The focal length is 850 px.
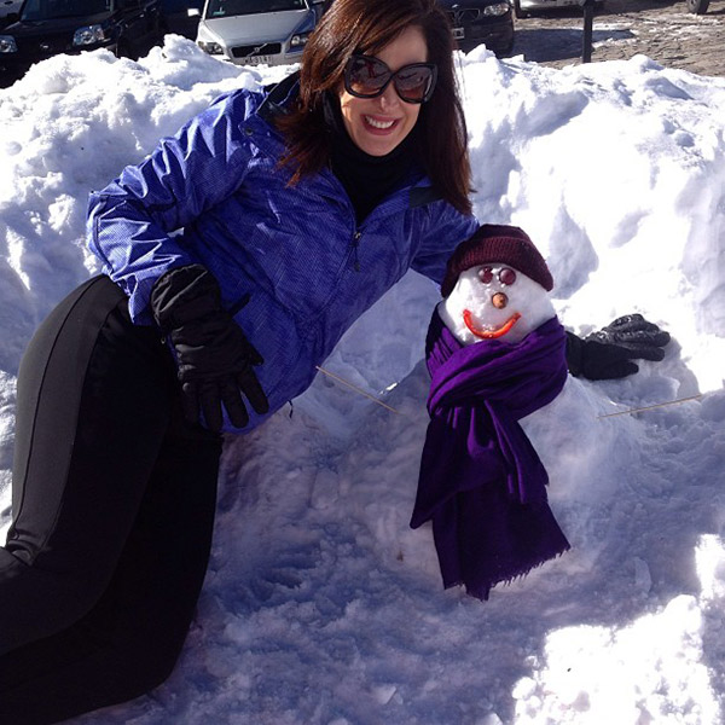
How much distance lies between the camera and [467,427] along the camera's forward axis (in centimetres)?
226

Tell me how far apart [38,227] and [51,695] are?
6.39 ft

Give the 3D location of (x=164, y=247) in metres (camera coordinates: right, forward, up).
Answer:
(-0.51, 2.18, 0.30)

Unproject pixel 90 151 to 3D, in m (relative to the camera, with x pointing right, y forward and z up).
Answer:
(-1.19, 3.73, 0.92)

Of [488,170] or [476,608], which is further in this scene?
[488,170]

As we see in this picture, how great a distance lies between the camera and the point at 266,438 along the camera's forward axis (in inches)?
111

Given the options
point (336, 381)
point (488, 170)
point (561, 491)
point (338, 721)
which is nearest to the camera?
point (338, 721)

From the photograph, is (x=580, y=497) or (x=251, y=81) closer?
(x=580, y=497)

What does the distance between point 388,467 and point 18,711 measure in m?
1.13

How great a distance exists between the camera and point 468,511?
2.27 m

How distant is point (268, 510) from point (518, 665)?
0.90 metres

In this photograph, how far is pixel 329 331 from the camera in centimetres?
246

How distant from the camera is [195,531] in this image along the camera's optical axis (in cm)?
224

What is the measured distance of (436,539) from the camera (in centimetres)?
230

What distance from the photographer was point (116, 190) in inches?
89.2

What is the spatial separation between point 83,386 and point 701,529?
1.72 metres

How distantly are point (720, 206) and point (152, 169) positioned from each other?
2.62 m

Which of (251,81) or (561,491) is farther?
(251,81)

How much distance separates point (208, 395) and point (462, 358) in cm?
67

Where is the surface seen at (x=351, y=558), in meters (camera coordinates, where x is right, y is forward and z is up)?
(-0.03, 2.49, -0.57)

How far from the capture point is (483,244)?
2340 millimetres

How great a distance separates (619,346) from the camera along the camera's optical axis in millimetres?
3248

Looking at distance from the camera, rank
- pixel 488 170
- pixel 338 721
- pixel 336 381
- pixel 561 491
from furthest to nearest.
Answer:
pixel 488 170 → pixel 336 381 → pixel 561 491 → pixel 338 721
